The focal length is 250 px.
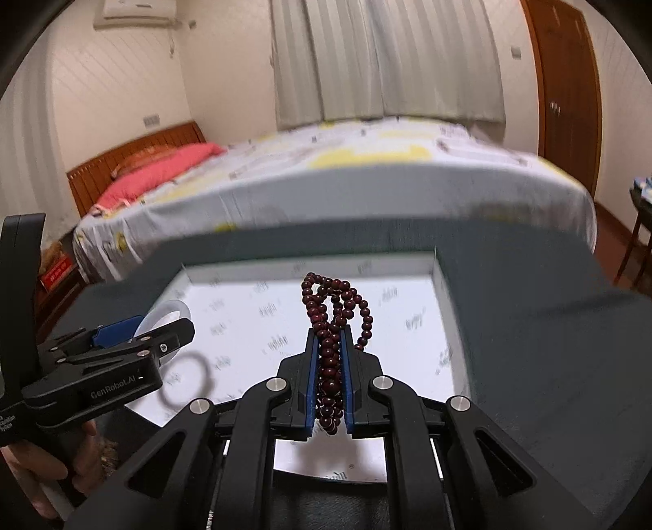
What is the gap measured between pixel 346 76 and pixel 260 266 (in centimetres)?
167.1

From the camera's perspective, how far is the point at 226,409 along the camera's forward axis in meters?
0.07

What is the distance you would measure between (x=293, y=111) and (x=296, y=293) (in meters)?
1.77

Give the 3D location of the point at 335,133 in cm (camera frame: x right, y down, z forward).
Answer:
(2.5, -65.4, 103.5)

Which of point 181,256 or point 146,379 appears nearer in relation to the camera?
point 146,379

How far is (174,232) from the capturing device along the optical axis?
1.921ft

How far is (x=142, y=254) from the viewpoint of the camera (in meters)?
0.67

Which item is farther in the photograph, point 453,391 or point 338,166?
point 338,166

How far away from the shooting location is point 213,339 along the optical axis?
23.4cm

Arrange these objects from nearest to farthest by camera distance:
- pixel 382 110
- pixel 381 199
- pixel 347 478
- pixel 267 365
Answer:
pixel 347 478 → pixel 267 365 → pixel 381 199 → pixel 382 110

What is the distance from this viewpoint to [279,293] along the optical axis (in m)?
0.28

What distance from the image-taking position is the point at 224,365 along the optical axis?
207mm

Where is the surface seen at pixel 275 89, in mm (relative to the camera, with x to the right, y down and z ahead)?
(-408, -1385, 1481)

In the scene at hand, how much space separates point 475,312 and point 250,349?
21.7 centimetres

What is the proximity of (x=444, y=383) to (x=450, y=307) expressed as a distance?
0.209ft

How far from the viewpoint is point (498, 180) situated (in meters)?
0.35

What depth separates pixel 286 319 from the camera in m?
0.24
